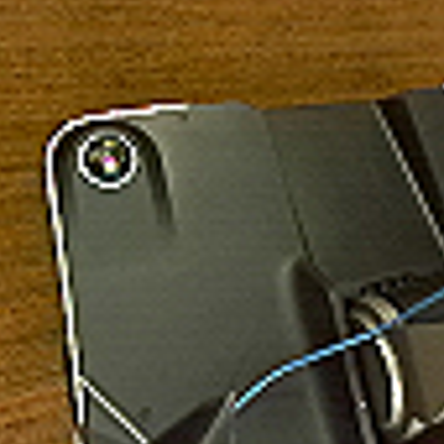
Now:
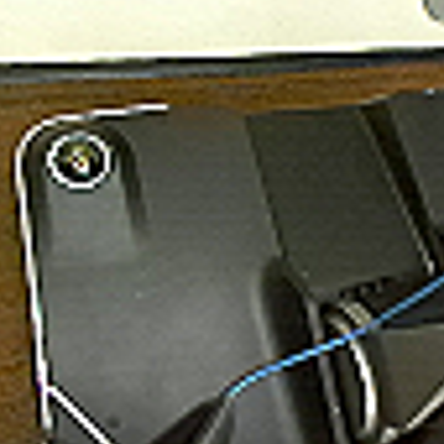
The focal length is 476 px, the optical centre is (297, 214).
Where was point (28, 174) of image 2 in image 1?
[60, 177]
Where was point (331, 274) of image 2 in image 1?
[352, 269]
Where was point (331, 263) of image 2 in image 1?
[353, 259]
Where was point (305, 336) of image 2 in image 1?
[331, 331]
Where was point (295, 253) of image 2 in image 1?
[316, 249]
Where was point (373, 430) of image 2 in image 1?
[399, 425]
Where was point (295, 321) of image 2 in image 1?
[321, 316]
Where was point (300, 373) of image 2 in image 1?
[325, 368]
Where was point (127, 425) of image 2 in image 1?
[157, 412]
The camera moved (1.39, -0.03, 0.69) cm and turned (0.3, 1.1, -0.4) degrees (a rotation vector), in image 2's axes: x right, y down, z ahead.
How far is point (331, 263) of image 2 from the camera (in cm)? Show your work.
In image 1: (353, 259)
Lens distortion: small
Corrected for the turn = (353, 259) rotated by (-0.3, -1.1, 0.4) degrees = (343, 262)
Disparity in x = 343 - 331 = 12 px
Pixels from centre = 343 - 297 = 46 px
Depth = (focal length * move right - pixels from centre * move ahead) / disparity = (476 * 1.39 - 46 * 0.69) / 12 = (661.64 - 31.74) / 12 = 629.9 / 12 = 52.5 cm
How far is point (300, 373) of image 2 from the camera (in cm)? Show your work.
In image 1: (325, 368)
Lens distortion: small
Corrected for the turn = (325, 368) rotated by (-0.3, -1.1, 0.4) degrees = (315, 371)
Disparity in x = 315 - 300 = 15 px
Pixels from centre = 315 - 297 = 18 px
Depth = (focal length * move right - pixels from centre * move ahead) / disparity = (476 * 1.39 - 18 * 0.69) / 15 = (661.64 - 12.42) / 15 = 649.22 / 15 = 43.3 cm
